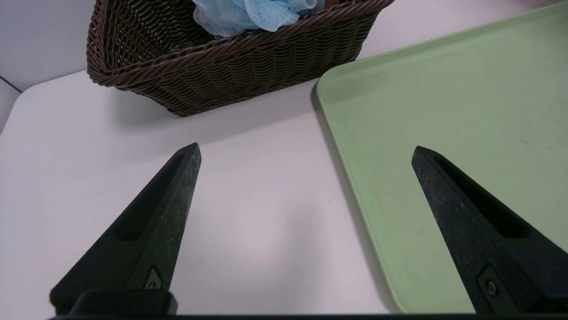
From the camera's viewpoint, the closer of the surface at (460, 245) and the surface at (361, 143) is the surface at (460, 245).
The surface at (177, 281) sits 9.6 inches from the camera.
By my estimate, the surface at (259, 99) is 13.4 inches from the camera.
Of the two, the surface at (524, 231) and the surface at (318, 241), the farther is the surface at (318, 241).
